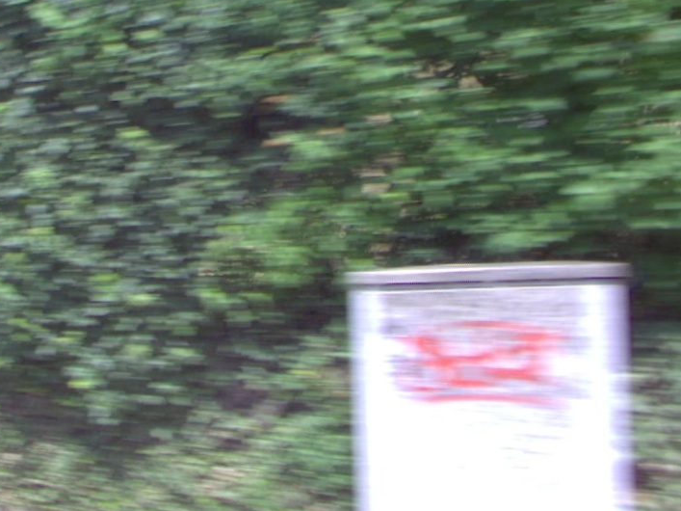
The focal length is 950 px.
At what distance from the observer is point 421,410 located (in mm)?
3171

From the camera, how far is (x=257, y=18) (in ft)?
11.7

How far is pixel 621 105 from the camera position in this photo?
10.8 feet

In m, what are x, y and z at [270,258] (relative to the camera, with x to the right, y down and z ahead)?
(-0.27, 0.01, 3.58)

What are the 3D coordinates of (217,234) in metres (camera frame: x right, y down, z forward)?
(-0.47, -0.08, 3.60)

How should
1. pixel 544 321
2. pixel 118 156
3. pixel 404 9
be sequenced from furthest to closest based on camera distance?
pixel 118 156
pixel 404 9
pixel 544 321

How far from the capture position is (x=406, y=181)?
3.50m

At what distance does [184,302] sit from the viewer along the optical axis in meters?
3.71

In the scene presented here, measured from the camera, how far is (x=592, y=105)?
3326mm

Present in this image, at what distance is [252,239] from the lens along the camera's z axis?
11.8 ft

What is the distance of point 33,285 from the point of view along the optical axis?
371 centimetres

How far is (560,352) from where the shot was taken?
10.2 feet

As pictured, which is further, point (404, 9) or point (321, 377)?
point (321, 377)

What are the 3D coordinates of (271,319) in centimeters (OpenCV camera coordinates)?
(-27, 23, 365)

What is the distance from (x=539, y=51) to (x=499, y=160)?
37 cm

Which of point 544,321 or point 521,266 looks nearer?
point 544,321

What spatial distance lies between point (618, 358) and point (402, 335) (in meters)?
0.62

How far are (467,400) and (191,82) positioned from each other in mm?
1465

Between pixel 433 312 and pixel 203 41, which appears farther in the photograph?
pixel 203 41

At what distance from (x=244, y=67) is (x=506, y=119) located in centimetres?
92

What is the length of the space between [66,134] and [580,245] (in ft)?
6.26

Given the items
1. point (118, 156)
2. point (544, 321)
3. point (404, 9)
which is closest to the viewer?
point (544, 321)

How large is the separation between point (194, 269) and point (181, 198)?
270 mm
